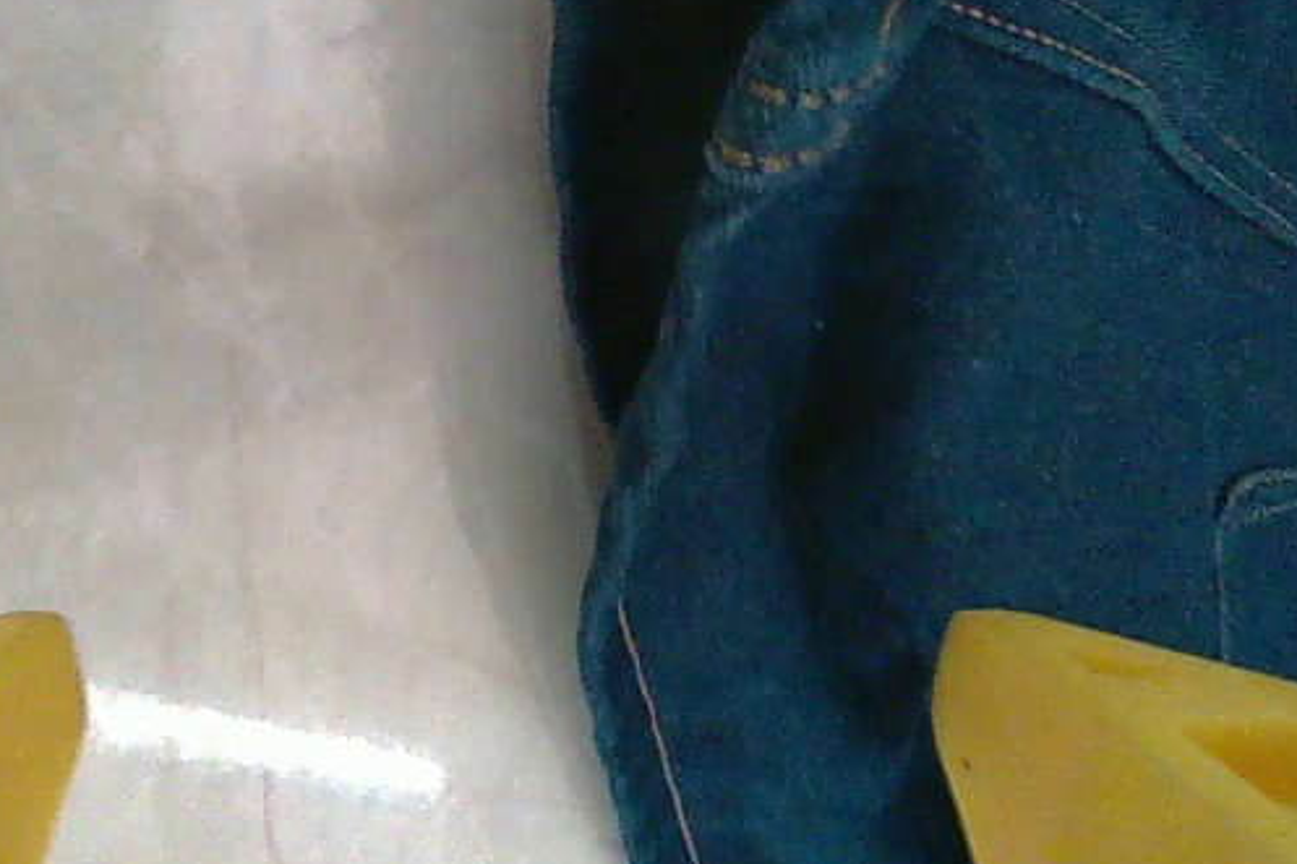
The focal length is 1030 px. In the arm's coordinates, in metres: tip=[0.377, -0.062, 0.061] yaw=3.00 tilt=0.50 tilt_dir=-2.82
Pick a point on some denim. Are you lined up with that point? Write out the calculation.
Denim: at (951, 79)
Spot straight below the gripper: (358, 491)
Offset right in the image ≈ 0.079 m
Offset up in the image ≈ 0.050 m
Image right, in the arm's axes = (cos(yaw), sin(yaw)) = (cos(3.00), sin(3.00)) = (-0.990, 0.141)
Image up, in the arm's axes = (-sin(yaw), cos(yaw)) = (-0.141, -0.990)
Move = offset right * image right + offset up * image up = 0.079 * (-0.990, 0.141) + 0.050 * (-0.141, -0.990) = (-0.085, -0.038) m
Goal = tip + move = (0.377, -0.062) + (-0.085, -0.038) = (0.292, -0.100) m
Distance to move = sqrt((-0.085)^2 + (-0.038)^2) = 0.093 m
Lined up (within 0.02 m)? 0.093 >= 0.02, so no
